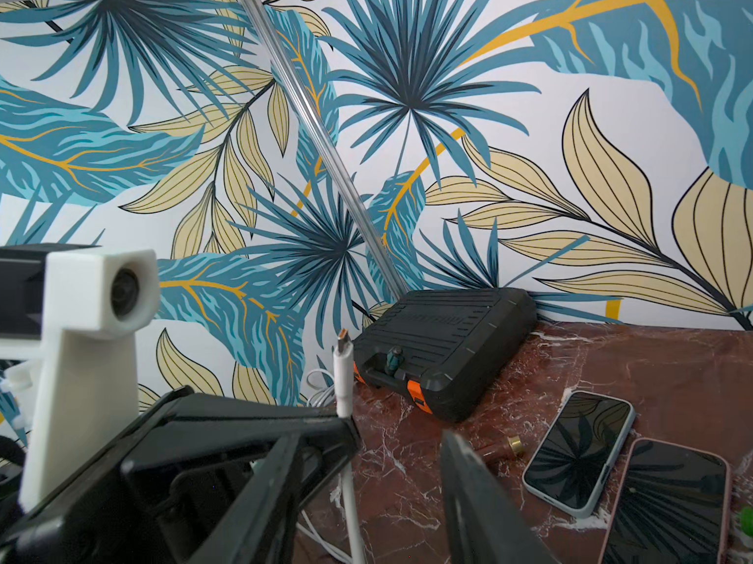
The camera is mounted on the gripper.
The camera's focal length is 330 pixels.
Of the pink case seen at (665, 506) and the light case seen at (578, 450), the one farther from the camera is the light case.
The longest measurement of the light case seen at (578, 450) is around one hundred forty-nine millimetres.
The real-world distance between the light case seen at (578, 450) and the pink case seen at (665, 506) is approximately eighty-seven millimetres.
